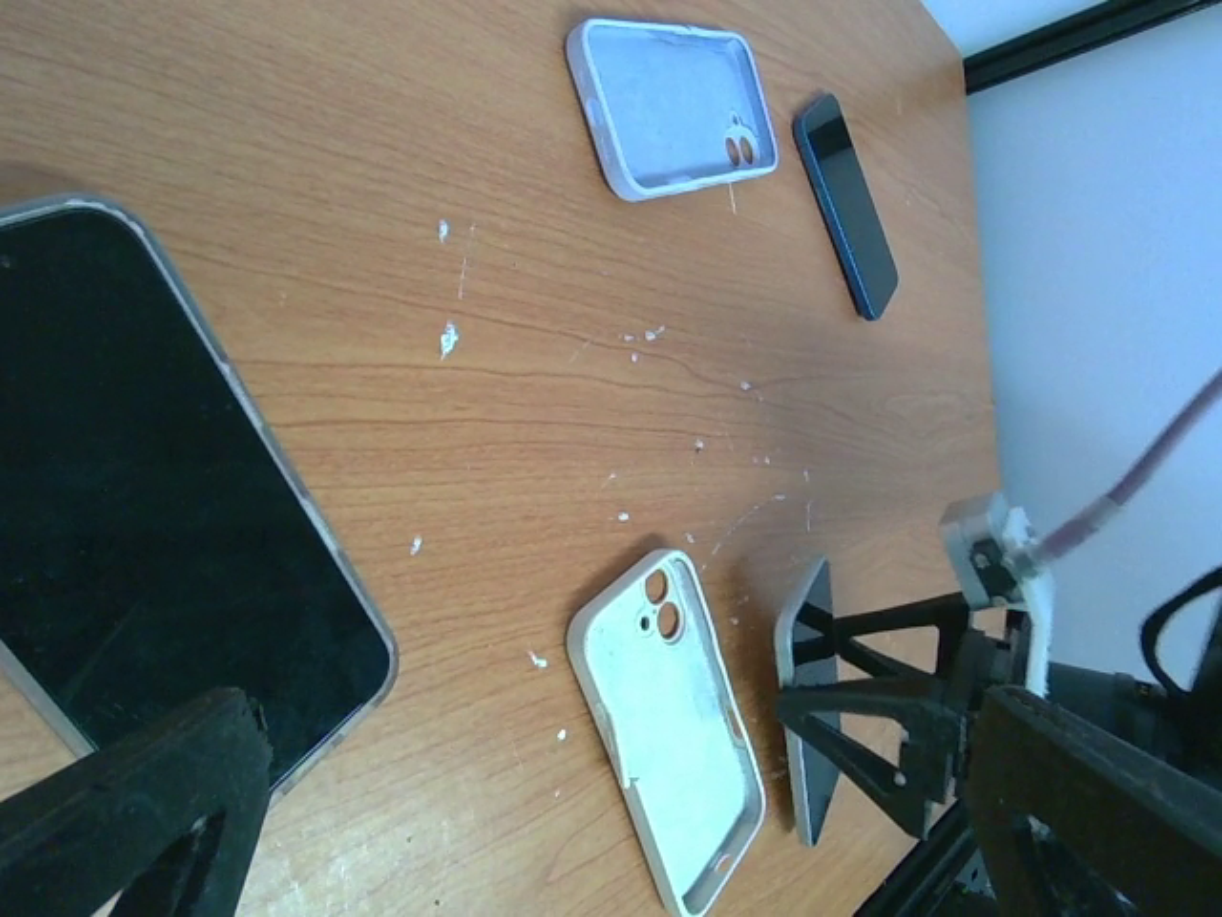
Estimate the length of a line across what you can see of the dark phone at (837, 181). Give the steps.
Real size ≈ 15.1 cm
Endpoints: (810, 102), (883, 313)
Size in the image = √((883 - 810)² + (313 - 102)²) = 223 px
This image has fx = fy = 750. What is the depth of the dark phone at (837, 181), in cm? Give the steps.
Distance = focal length · real size / size in the image = 750 · 15.1 / 223 = 50.8 cm
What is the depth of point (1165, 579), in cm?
70.5
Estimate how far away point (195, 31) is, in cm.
20.2
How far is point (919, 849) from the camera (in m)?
0.54
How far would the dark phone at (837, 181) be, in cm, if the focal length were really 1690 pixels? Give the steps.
Distance = focal length · real size / size in the image = 1690 · 15.1 / 223 = 114.4 cm
